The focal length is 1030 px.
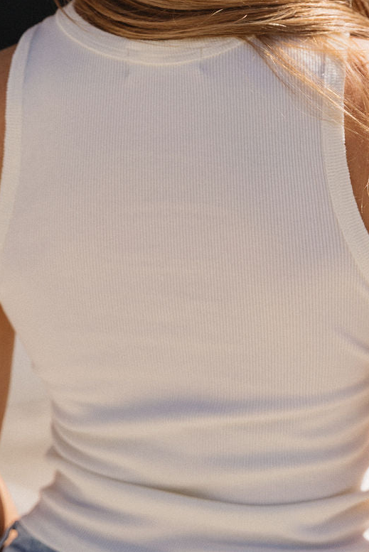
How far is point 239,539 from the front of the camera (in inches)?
37.4

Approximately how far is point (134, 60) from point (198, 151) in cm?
11

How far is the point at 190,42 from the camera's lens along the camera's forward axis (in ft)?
2.98

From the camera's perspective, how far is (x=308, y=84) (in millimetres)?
875

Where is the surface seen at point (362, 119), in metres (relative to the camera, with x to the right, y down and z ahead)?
(0.15, -0.13, 0.87)

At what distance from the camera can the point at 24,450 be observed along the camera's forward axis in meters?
4.20

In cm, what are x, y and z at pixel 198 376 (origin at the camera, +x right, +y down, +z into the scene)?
(1, 9, 94)

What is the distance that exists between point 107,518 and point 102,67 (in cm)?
42

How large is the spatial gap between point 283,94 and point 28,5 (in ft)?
11.4

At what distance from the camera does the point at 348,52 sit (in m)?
0.89

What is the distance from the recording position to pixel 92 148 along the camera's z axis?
929 mm

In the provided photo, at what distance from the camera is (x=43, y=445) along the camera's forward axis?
13.9ft

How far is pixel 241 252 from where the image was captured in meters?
0.90

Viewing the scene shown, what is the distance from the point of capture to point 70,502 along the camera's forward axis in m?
1.02

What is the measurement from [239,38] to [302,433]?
358 millimetres

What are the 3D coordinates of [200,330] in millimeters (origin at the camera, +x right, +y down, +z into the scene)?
(14, 49, 927)

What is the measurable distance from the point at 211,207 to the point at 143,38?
0.55 feet

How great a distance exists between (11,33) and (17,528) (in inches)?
131
